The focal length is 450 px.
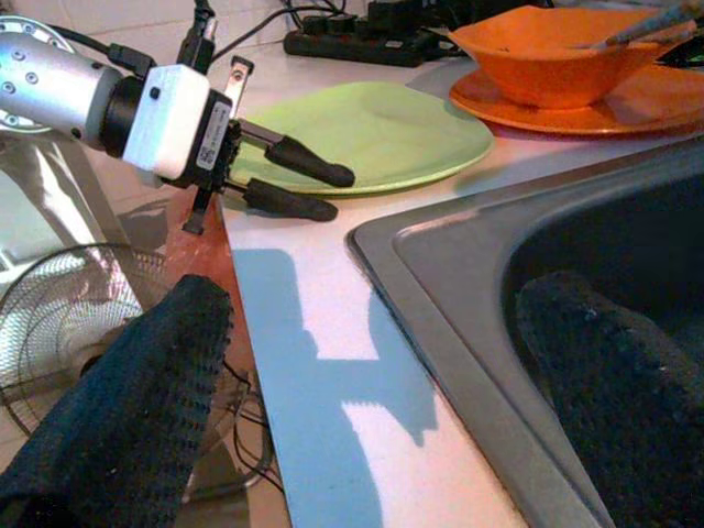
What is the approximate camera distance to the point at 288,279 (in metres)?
0.255

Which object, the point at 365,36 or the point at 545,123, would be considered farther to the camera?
the point at 365,36

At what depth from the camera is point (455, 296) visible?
0.223m

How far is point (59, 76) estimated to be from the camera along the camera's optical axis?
0.230 meters

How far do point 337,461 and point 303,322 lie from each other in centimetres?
7.7

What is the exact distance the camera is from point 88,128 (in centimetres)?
23.8

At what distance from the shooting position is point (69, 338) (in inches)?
34.01

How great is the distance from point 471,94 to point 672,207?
21.0 centimetres

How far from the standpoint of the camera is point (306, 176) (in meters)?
0.327

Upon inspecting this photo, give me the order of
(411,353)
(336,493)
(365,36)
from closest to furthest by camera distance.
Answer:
1. (336,493)
2. (411,353)
3. (365,36)

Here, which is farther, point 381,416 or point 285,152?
point 285,152

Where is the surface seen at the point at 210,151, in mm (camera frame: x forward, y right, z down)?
(242, -79, -57)

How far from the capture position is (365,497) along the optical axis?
151mm

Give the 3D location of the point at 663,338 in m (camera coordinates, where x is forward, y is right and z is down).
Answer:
(0.070, 0.050, 0.014)

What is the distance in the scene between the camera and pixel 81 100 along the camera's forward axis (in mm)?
233

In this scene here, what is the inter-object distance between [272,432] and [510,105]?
360mm

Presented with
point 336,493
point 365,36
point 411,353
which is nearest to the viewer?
point 336,493

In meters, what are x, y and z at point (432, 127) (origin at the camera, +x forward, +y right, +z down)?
(0.391, 0.071, -0.113)

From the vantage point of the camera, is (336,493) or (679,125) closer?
(336,493)

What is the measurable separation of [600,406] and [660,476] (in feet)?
0.044

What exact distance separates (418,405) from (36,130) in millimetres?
256

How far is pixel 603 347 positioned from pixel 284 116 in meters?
0.416

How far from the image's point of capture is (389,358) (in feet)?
0.651
